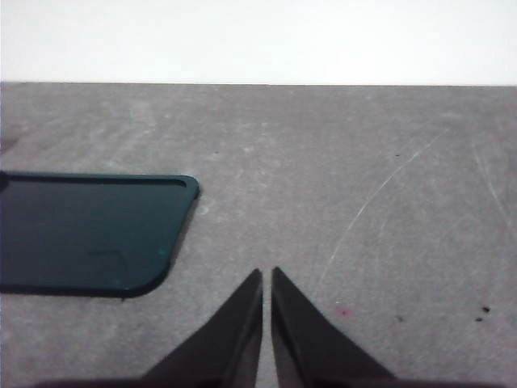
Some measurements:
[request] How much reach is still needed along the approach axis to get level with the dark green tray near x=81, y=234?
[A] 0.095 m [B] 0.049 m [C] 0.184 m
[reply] C
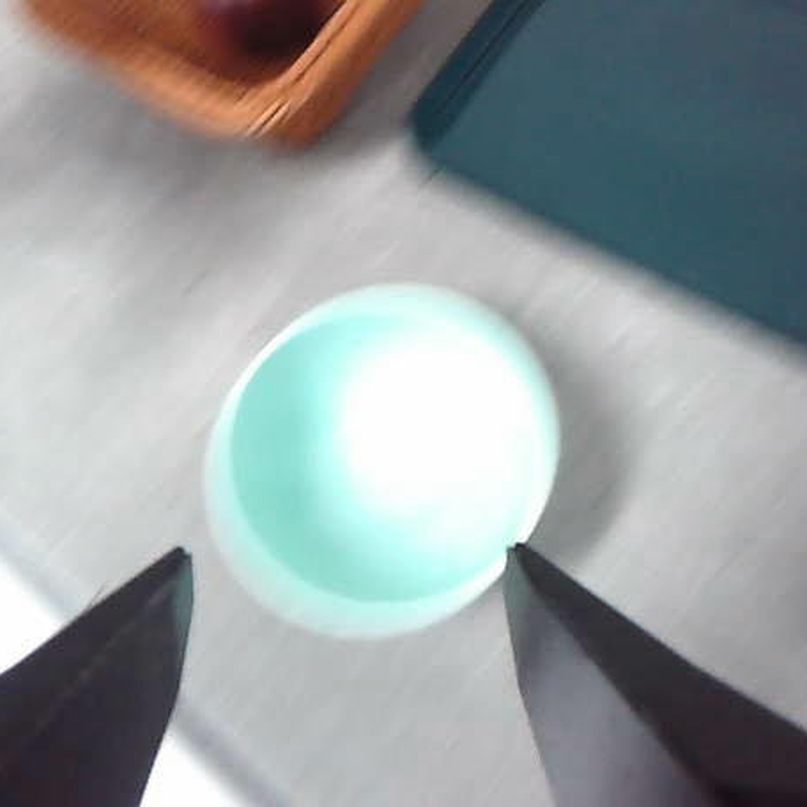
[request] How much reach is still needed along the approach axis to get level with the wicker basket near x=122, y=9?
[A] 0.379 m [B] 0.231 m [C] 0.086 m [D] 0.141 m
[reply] A
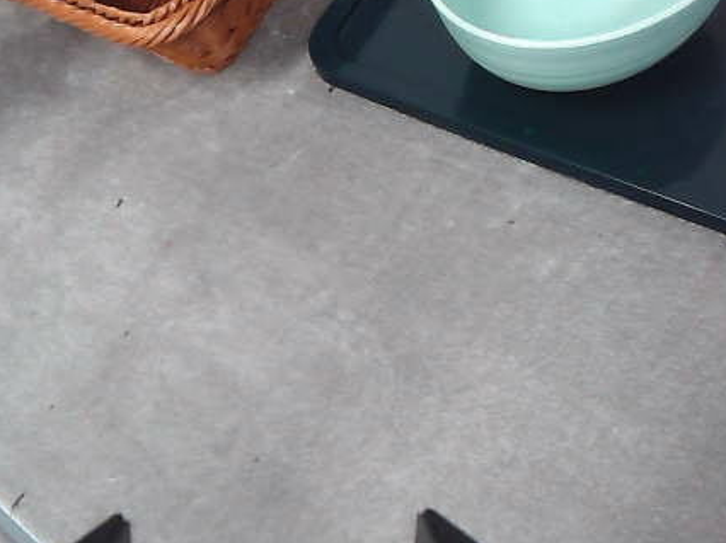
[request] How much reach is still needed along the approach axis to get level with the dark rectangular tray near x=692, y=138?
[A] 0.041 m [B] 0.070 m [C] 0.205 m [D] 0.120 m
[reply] C
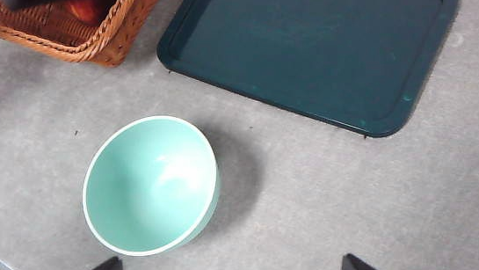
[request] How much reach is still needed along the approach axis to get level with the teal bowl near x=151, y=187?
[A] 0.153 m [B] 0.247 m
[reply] B
